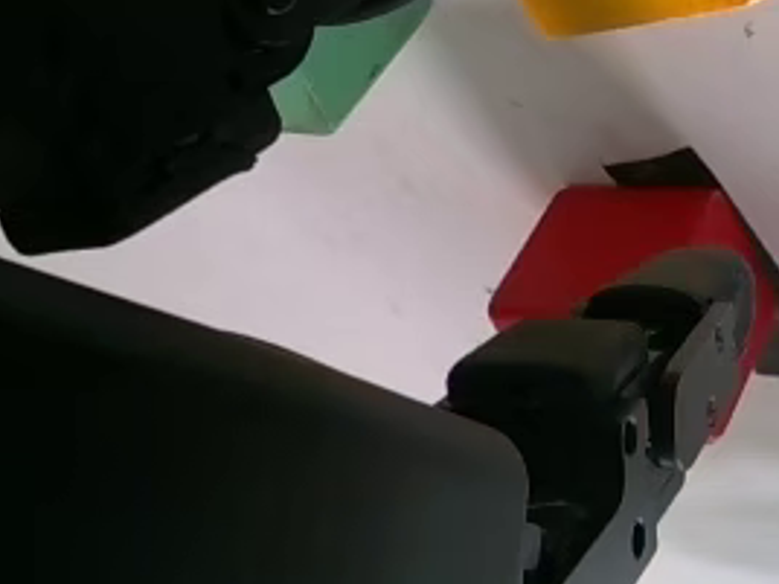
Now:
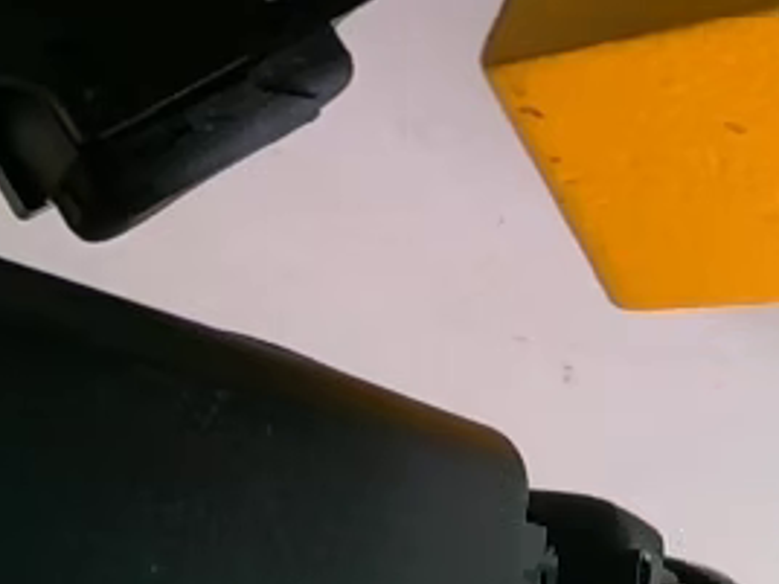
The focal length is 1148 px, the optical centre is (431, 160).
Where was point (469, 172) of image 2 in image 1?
[422, 349]
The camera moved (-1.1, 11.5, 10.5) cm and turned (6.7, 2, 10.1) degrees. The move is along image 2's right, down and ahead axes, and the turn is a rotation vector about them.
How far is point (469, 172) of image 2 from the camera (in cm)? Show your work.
Match in image 1: (422, 349)
Lens distortion: small
Corrected for the turn = (422, 349) rotated by (-6.7, -2, -10.1) degrees = (428, 492)
Disparity in y = 492 − 172 = 320 px
Pixels from centre = 492 − 160 = 332 px
Depth = (focal length × move down − pixels from centre × move ahead) ÷ disparity = (1148 × 11.5 − 332 × 10.5) ÷ 320 = (13202 − 3486) ÷ 320 = 9716 ÷ 320 = 30.4 cm
